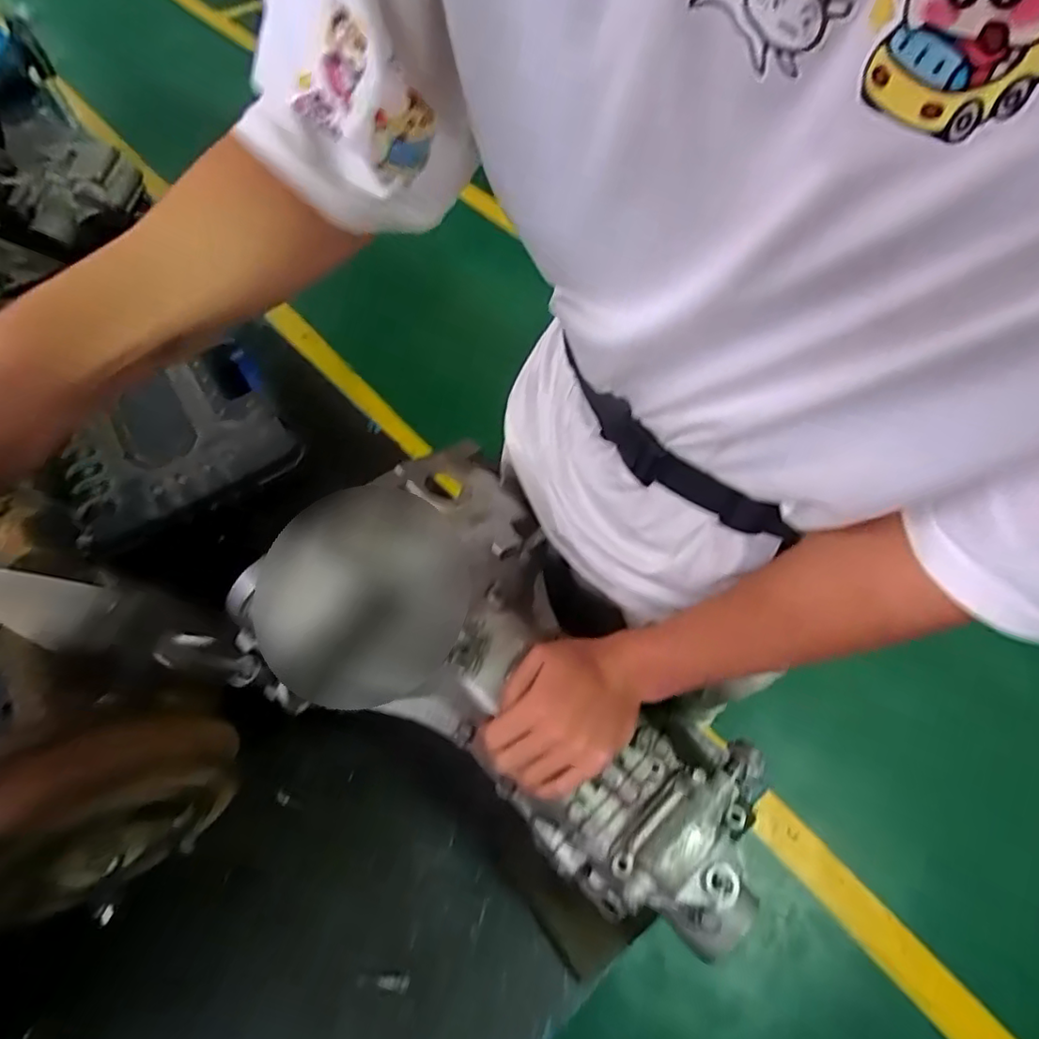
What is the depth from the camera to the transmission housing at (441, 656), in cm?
48.9
